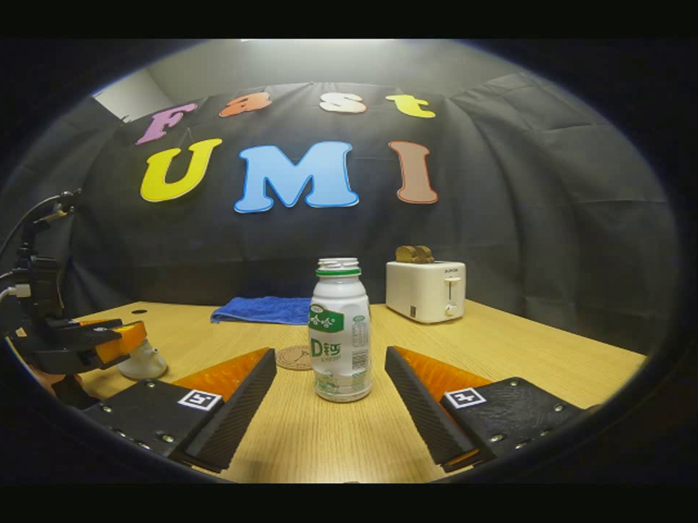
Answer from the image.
* **the round coaster at <293, 357> camera depth:** 30.4 cm
* **the white toaster at <425, 290> range from camera:** 44.2 cm
* **the round coaster at <293, 357> ↔ the white toaster at <425, 290> distance:** 28.0 cm
* **the spot at <193, 149> → the spot at <294, 349> length:** 83.9 cm
